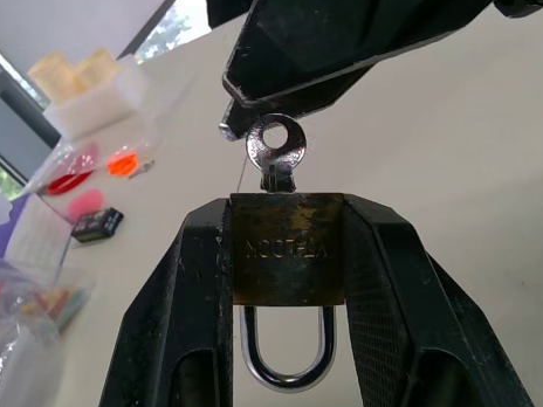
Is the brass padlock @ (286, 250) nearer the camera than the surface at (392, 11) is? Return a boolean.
false

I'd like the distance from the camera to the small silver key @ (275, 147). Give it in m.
0.109 m

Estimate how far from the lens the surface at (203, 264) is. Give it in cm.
7.1 cm

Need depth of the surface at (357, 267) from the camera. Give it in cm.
8.5 cm

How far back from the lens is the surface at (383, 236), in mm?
75 mm

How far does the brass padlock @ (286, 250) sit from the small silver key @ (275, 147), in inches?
1.1 in

